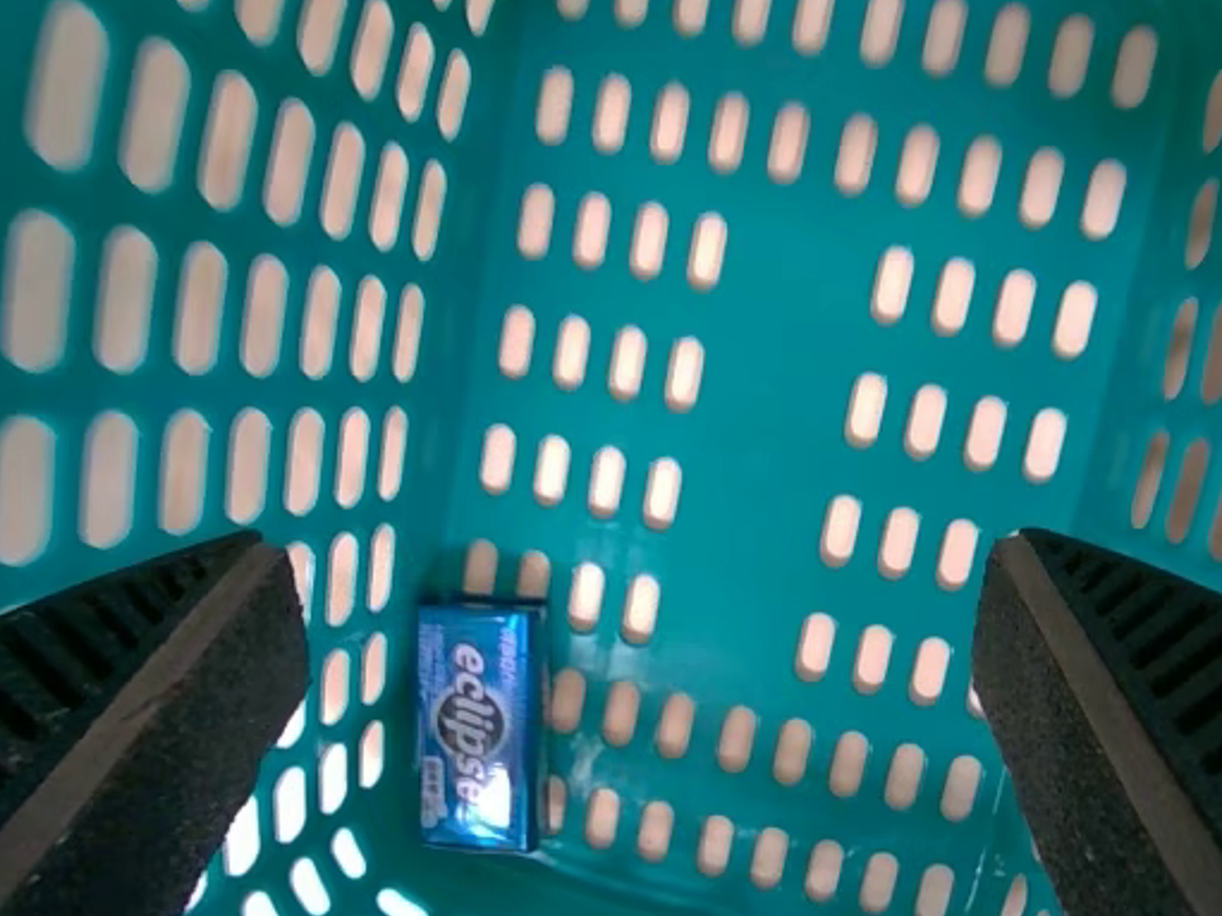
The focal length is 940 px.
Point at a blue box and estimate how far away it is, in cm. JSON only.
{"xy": [479, 728], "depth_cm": 28.4}
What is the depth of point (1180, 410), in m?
0.236
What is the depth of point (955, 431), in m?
0.281
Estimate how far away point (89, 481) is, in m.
0.169
